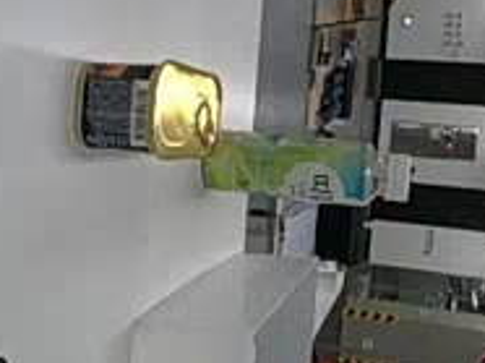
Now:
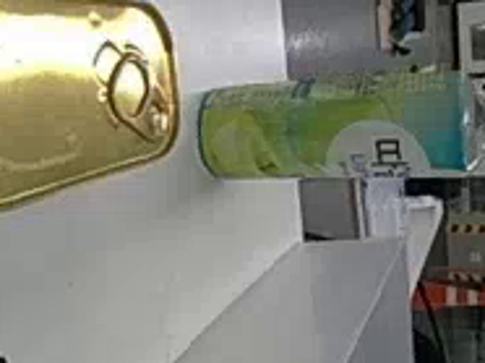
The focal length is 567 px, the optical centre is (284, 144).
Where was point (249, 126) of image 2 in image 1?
[237, 156]
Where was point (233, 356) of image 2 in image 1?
[205, 299]
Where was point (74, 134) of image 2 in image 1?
[184, 134]
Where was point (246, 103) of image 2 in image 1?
[237, 142]
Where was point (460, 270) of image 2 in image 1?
[351, 354]
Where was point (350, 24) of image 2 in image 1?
[284, 102]
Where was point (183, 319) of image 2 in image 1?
[174, 273]
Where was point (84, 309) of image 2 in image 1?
[136, 241]
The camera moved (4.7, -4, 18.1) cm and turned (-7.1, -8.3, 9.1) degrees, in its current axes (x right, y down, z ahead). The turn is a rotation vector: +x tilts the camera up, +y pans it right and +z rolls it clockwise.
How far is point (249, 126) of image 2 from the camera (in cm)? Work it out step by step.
Same point in image 1: (237, 156)
Lens distortion: small
Corrected for the turn = (237, 156) rotated by (7.1, 8.3, -9.1) degrees = (316, 87)
Shift in x = 316 − 249 = 67 px
Pixels from centre = 316 − 284 = 32 px
Depth = (focal length × move right − pixels from centre × move ahead) / shift = (567 × 4.7 − 32 × 18.1) / 67 = (2664.9 − 579.2) / 67 = 2085.7 / 67 = 31.1 cm
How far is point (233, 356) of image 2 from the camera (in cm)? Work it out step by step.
Same point in image 1: (205, 299)
Lens distortion: small
Corrected for the turn = (205, 299) rotated by (7.1, 8.3, -9.1) degrees = (308, 229)
Shift in y = 229 − 356 = -127 px
Pixels from centre = 229 − 144 = 85 px
Depth = (focal length × move down − pixels from centre × move ahead) / shift = (567 × (-4) − 85 × 18.1) / (-127) = (-2268 − 1538.5) / (-127) = -3806.5 / (-127) = 30.0 cm
